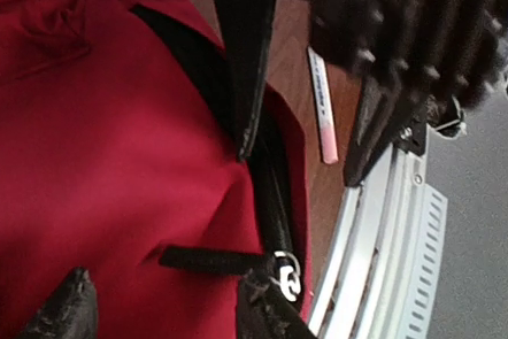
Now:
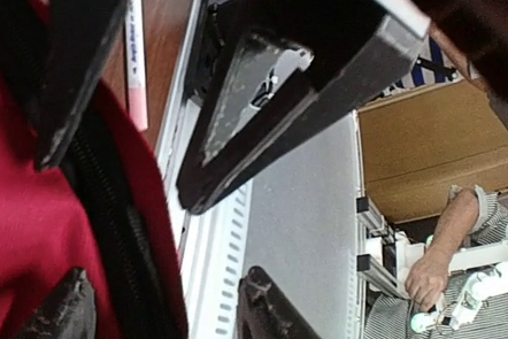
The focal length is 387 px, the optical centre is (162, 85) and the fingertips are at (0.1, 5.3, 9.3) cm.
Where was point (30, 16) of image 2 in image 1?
[217, 59]
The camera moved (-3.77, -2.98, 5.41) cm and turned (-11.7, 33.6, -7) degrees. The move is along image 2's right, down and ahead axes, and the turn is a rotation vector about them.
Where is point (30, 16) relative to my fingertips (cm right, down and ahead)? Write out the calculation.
In image 1: (217, 59)
Lens distortion: too large to triangulate
Depth ≈ 11.6 cm
Right of the camera ≈ -4.2 cm
Down from the camera ≈ -2.2 cm
From the fingertips = (right, down, depth) - fingertips = (-4.2, -2.2, 11.6) - (0.1, 5.3, 9.3) = (-4.3, -7.5, 2.3) cm
Would the fingertips close on that exact spot? no
